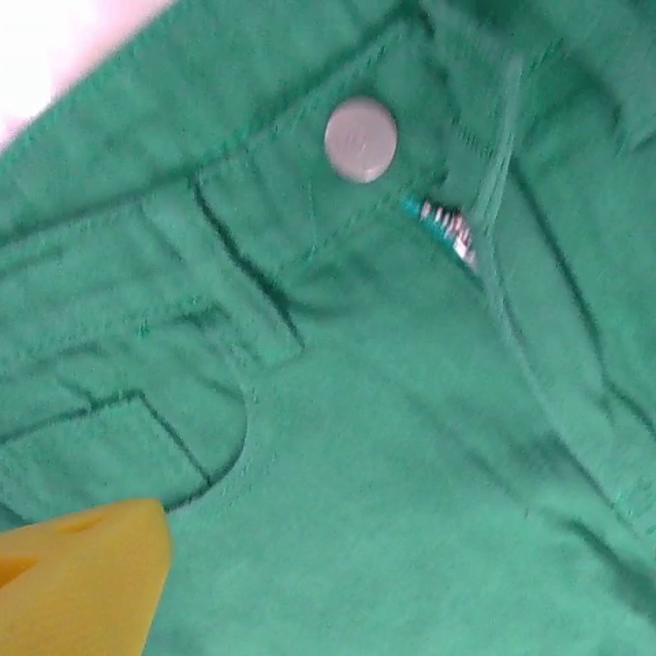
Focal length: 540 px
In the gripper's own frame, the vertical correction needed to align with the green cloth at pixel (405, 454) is 0.040 m down.
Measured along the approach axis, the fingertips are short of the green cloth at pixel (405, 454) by 0.070 m.
